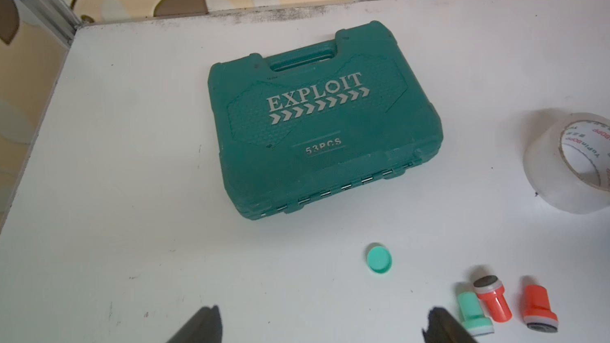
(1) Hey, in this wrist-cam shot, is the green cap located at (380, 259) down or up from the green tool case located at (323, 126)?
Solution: down
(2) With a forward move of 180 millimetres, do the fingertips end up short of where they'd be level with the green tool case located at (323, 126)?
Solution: yes
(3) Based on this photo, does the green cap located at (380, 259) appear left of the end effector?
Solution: no
